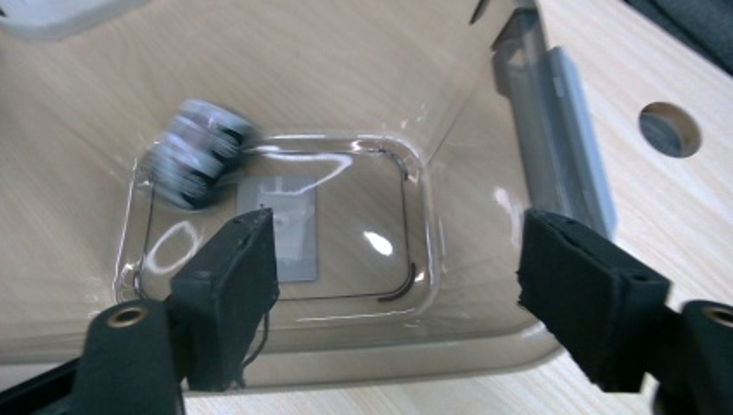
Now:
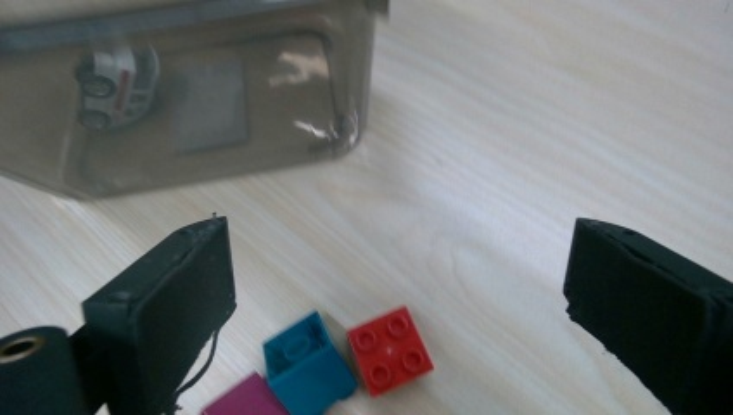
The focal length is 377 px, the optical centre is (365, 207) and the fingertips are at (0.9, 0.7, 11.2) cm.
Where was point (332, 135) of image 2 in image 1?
[403, 288]
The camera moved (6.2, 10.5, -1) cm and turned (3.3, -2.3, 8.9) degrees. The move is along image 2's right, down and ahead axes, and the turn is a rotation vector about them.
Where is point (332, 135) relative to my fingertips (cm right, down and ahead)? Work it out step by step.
Same point in image 1: (403, 288)
Lens distortion: small
Corrected for the turn = (403, 288) rotated by (-3.3, 2.3, -8.9) degrees = (433, 303)
Parallax in y = 303 - 135 = 168 px
Pixels from centre = 303 - 207 = 96 px
Depth = (focal length * move down - pixels from centre * move ahead) / parallax = (377 * 10.5 - 96 * (-1)) / 168 = (3958.5 - (-96)) / 168 = 4054.5 / 168 = 24.1 cm
Right of the camera = (x - centre x) * depth / focal length = (332 - 365) * 24.1 / 377 = -2.1 cm
Down from the camera = (y - centre y) * depth / focal length = (135 - 207) * 24.1 / 377 = -4.6 cm
From the fingertips = (right, down, depth) - fingertips = (-2.1, -4.6, 24.1) - (0.9, 0.7, 11.2) = (-3.0, -5.3, 12.9) cm
If I closed now, would that point be between the fingertips? no
